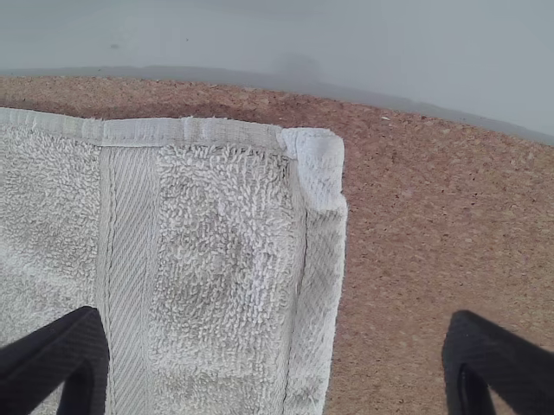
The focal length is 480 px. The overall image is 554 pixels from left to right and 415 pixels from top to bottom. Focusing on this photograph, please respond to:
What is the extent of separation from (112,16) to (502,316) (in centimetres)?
17.4

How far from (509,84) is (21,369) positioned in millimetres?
144

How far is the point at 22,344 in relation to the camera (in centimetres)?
6.7

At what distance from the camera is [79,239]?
166mm

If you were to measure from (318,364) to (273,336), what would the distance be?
0.69 inches

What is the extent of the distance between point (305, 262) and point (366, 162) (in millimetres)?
35

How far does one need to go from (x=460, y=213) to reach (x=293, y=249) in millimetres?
52

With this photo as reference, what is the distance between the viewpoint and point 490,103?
128 millimetres

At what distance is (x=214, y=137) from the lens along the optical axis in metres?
0.145

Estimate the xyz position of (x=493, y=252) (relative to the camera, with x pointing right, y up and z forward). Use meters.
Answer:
(0.062, -0.010, 0.129)

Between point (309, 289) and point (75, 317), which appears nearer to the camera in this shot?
point (75, 317)

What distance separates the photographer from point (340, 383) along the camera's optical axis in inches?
5.77

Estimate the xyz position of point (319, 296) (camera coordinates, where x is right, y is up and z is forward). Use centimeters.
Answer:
(1.1, -2.4, 14.4)

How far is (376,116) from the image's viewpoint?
5.32 inches

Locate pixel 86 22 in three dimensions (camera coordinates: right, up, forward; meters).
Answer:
(-0.079, 0.079, 0.160)

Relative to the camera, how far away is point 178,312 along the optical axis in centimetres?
15.8

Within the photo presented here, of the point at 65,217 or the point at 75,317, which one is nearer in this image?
the point at 75,317

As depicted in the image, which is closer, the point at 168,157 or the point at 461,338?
the point at 461,338

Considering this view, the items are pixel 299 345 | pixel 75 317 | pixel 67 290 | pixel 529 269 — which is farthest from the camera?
pixel 67 290

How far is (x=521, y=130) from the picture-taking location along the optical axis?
126mm

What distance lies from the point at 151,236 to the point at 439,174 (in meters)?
0.095

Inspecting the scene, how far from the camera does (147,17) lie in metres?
0.153

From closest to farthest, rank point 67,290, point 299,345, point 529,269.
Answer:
point 529,269 < point 299,345 < point 67,290
